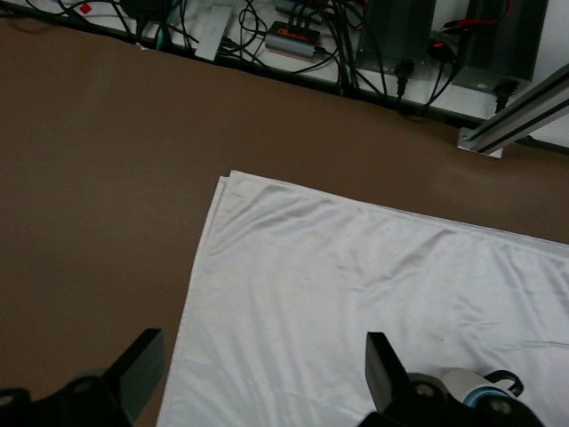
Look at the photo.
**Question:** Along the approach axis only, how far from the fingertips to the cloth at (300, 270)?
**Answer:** 42.8 cm along the approach axis.

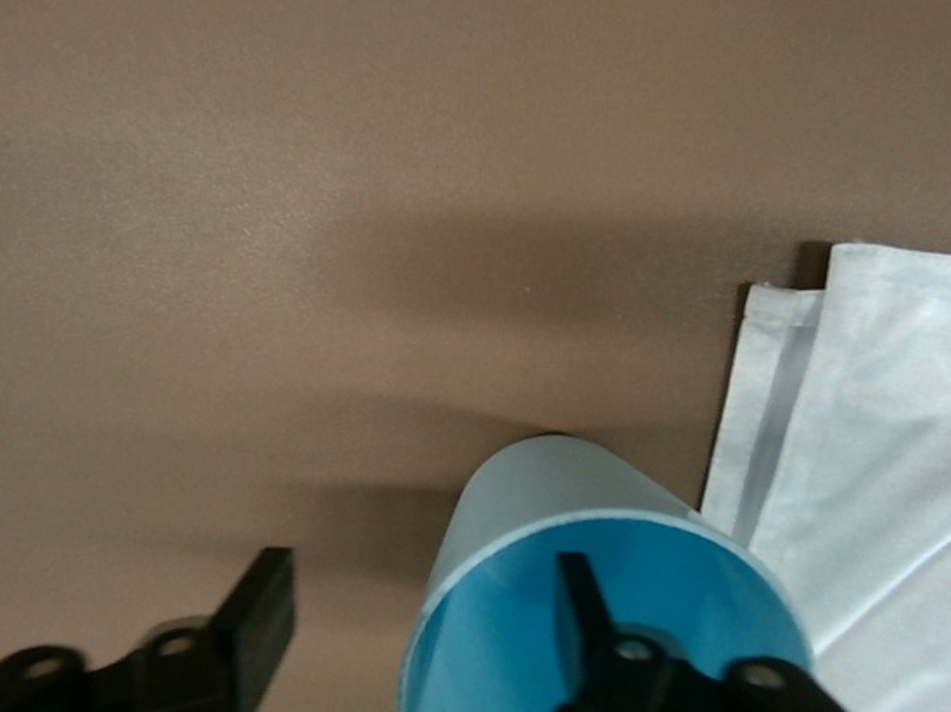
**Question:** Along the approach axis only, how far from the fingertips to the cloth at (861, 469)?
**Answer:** 3.3 cm along the approach axis.

